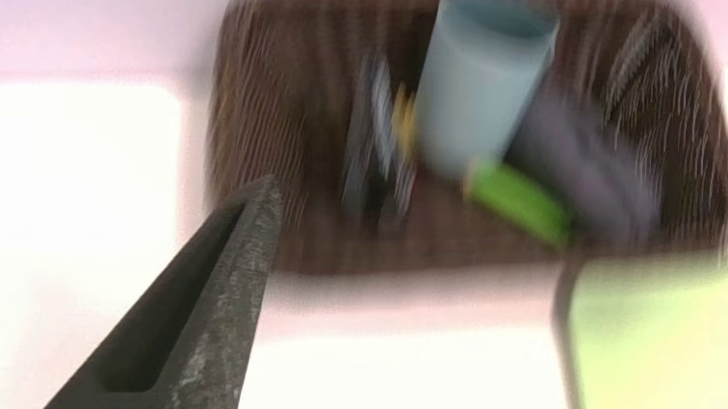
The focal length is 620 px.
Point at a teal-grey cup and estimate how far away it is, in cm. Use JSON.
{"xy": [495, 61], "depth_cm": 36.5}
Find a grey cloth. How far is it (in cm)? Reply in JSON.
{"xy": [567, 152], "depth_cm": 42.5}
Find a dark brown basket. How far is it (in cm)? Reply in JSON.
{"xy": [298, 35], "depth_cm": 40.4}
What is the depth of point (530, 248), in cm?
33.9
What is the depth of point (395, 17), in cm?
41.5
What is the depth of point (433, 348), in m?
0.407
